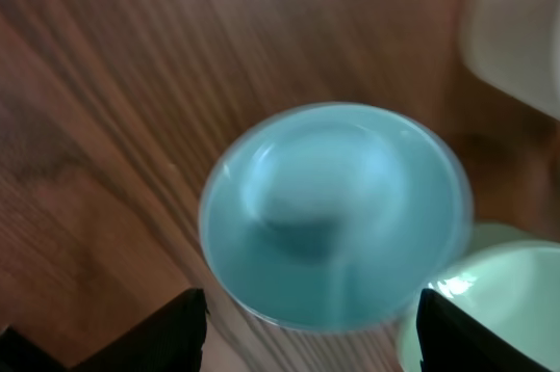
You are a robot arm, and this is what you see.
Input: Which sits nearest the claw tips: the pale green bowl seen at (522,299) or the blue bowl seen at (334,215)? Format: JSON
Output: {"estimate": "blue bowl"}
